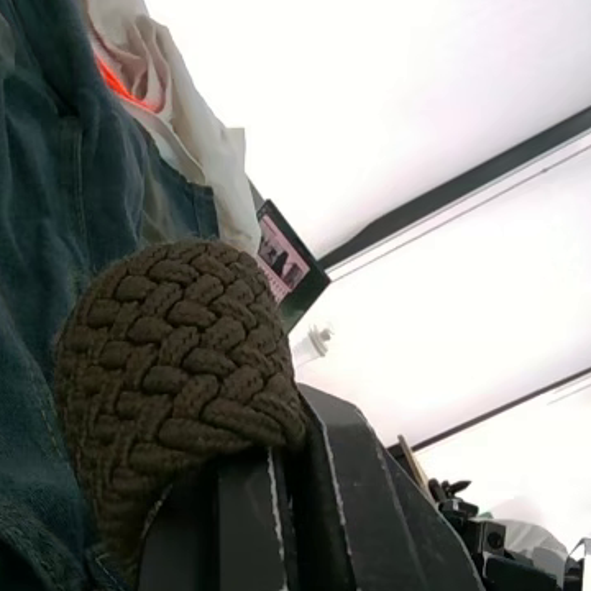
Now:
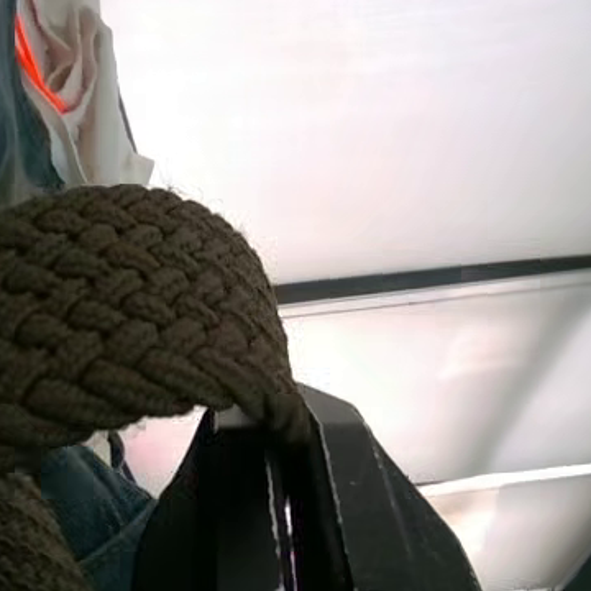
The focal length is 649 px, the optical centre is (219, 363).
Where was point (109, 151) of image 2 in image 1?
[204, 131]
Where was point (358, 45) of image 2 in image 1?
out of view
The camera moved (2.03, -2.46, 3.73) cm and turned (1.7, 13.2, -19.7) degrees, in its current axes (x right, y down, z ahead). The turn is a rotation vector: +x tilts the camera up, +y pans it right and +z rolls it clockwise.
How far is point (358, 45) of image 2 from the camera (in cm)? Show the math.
Same point in image 1: out of view, so can't triangulate
Depth by eye ~ 86.4 cm
